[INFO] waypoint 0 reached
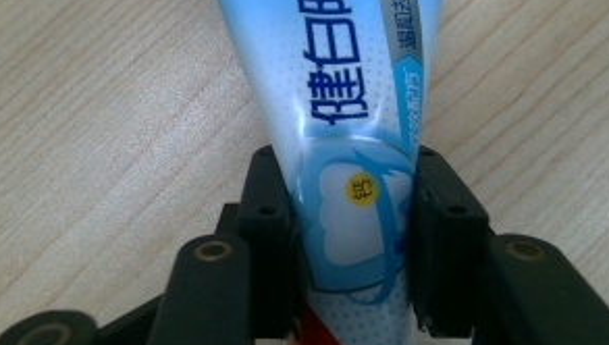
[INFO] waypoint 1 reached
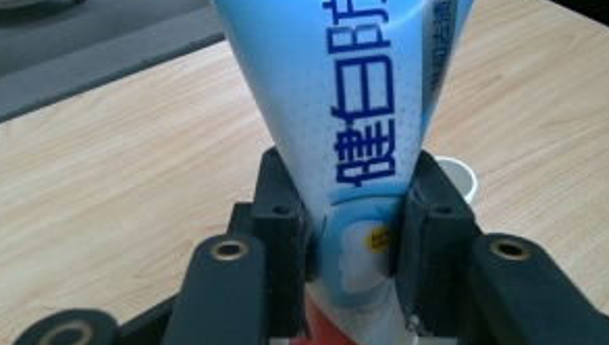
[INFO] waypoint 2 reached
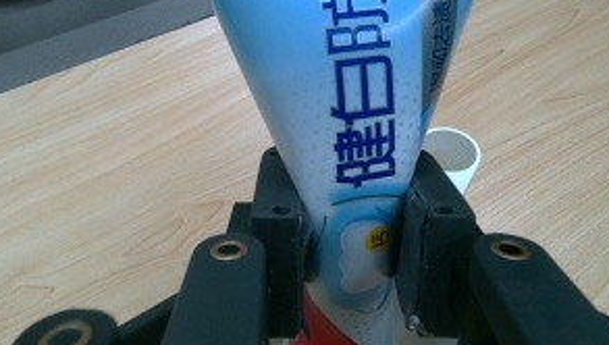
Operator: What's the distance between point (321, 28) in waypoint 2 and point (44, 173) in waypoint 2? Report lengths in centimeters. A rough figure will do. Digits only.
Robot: 27
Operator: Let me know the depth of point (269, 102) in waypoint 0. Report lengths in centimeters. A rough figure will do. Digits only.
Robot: 8
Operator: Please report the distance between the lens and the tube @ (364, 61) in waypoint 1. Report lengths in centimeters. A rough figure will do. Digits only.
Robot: 7
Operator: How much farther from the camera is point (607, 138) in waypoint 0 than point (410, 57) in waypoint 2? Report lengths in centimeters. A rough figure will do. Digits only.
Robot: 4
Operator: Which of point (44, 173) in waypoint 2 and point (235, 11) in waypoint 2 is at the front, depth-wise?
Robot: point (235, 11) in waypoint 2
